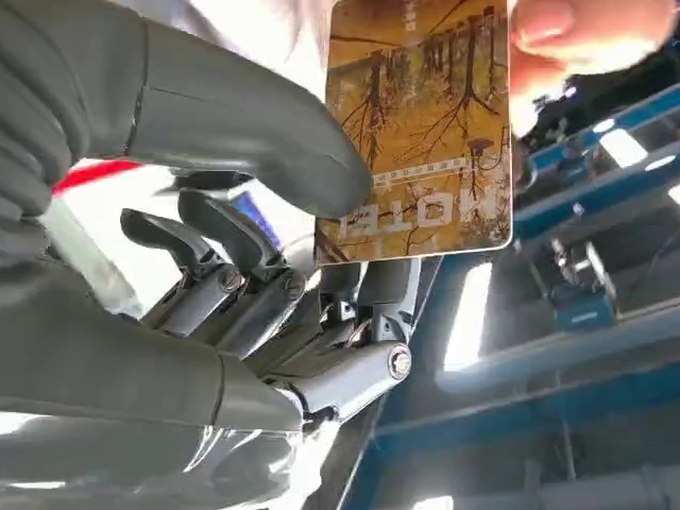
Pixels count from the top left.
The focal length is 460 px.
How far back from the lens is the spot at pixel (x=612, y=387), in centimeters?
Somewhere near 222.7cm.
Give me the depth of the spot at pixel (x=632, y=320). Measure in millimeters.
Depth: 2237mm.
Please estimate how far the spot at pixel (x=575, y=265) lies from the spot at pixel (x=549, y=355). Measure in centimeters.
It's about 58.8cm.
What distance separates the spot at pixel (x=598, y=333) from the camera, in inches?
The depth is 91.6in.
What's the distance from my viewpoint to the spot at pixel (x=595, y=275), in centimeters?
The depth is 215.2cm.
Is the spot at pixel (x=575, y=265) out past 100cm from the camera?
yep
